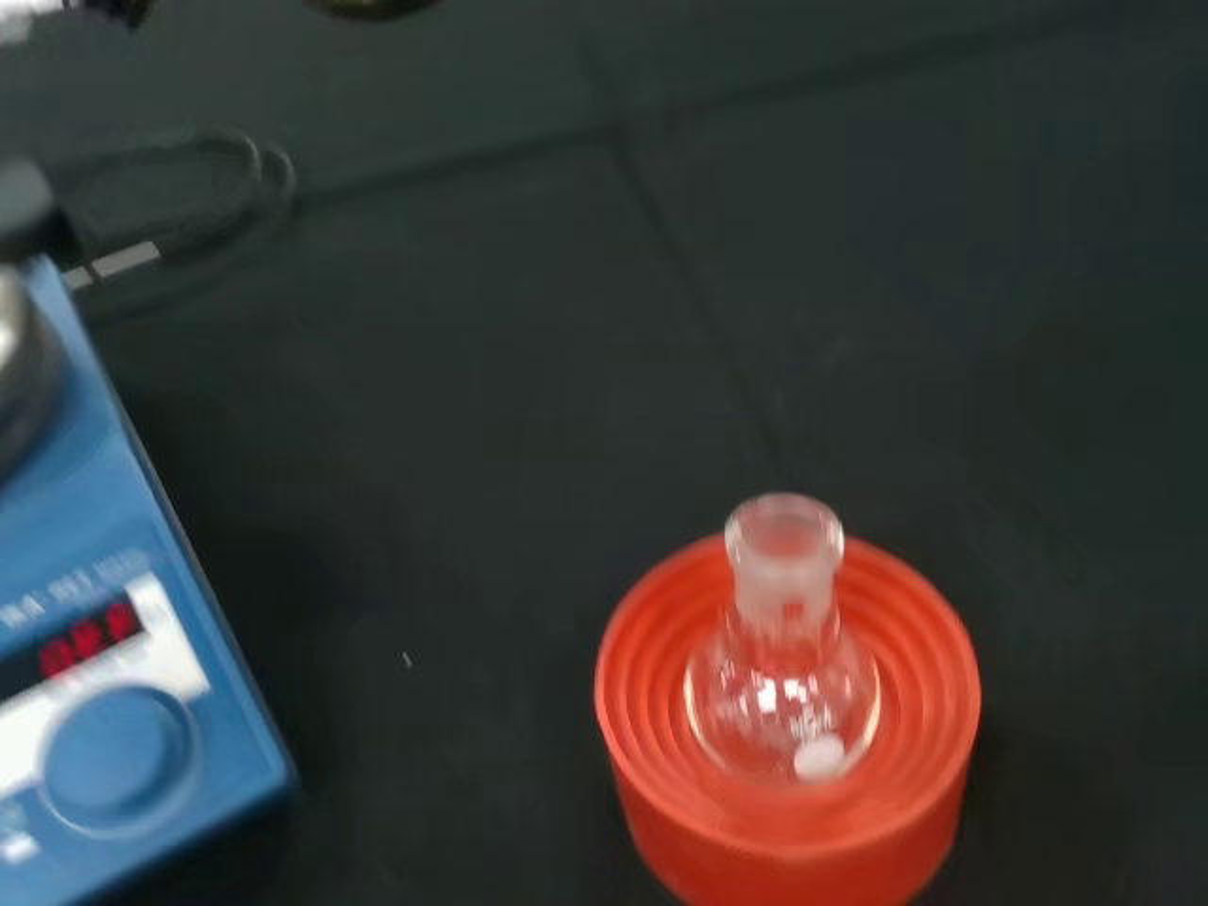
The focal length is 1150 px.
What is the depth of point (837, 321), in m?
0.456
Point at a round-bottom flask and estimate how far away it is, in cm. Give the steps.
Location: (782, 652)
Opposite edges: (780, 495), (780, 778)
Apparent size = 778 − 495 = 283 px
True size ≈ 7.1 cm
Distance = focal length × true size ÷ apparent size = 1150 × 7.1 ÷ 283 = 28.9 cm
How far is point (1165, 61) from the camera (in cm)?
55.9
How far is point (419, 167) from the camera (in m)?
0.574
